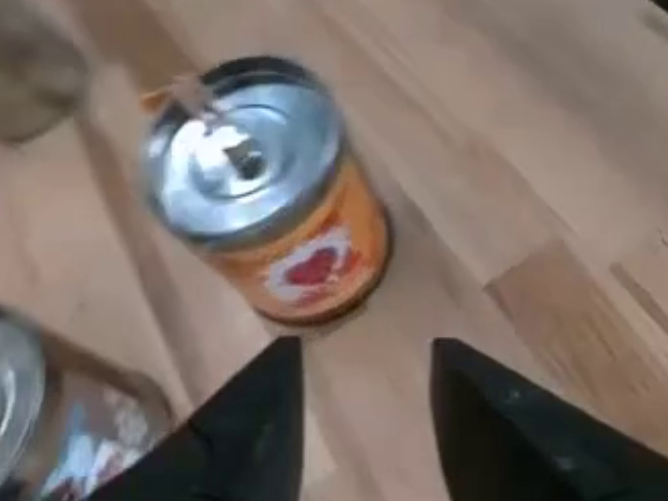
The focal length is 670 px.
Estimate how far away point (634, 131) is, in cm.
28.6
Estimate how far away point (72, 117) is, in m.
0.407
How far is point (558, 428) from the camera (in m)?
0.073
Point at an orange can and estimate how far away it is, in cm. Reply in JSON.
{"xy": [264, 195], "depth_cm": 22.1}
